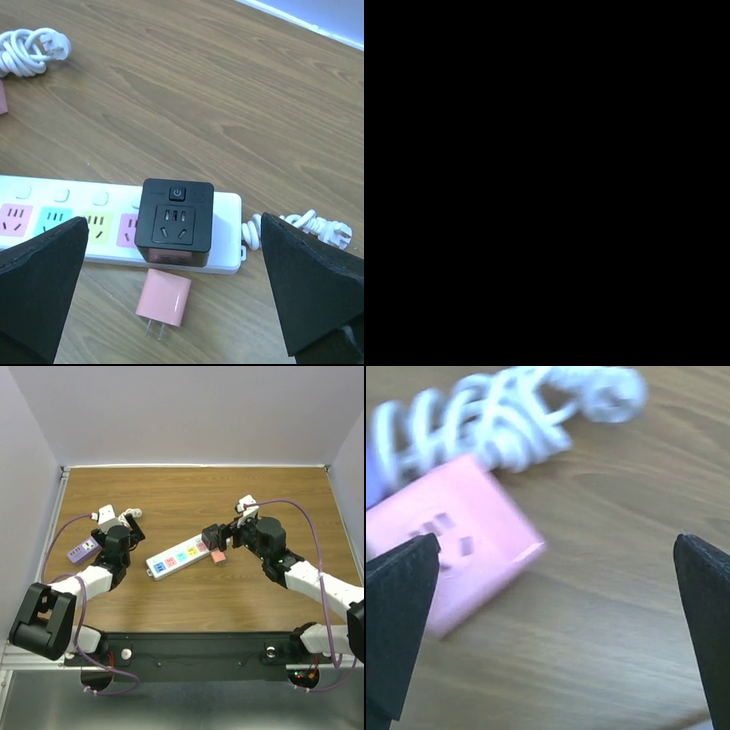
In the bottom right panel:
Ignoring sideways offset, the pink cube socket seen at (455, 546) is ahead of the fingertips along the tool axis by 15 mm.
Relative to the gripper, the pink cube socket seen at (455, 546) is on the left.
